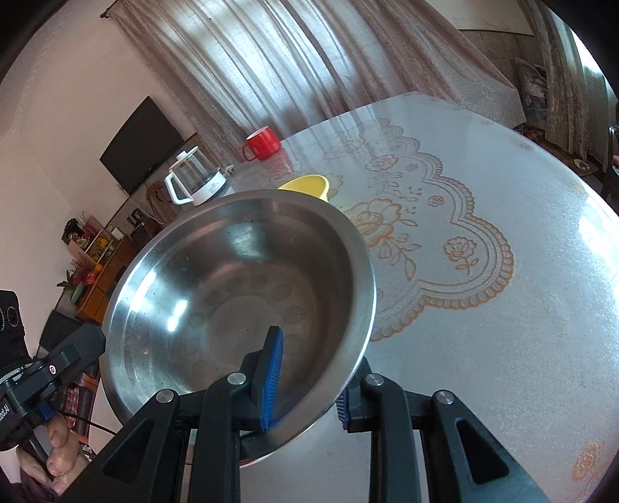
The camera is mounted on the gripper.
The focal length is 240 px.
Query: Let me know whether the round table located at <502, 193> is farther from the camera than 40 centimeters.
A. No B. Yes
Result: A. No
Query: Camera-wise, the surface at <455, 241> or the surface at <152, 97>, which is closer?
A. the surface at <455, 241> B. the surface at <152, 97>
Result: A. the surface at <455, 241>
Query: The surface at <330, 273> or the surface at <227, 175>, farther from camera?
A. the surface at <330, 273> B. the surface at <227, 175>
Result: B. the surface at <227, 175>
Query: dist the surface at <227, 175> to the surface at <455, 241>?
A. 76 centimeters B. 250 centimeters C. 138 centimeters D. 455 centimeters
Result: A. 76 centimeters
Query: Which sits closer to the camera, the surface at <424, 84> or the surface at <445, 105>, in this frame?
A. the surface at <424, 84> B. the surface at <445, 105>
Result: B. the surface at <445, 105>
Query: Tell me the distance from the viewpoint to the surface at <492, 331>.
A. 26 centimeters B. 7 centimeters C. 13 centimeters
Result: C. 13 centimeters
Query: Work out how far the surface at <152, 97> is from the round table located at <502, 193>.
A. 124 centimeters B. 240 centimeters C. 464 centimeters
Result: B. 240 centimeters
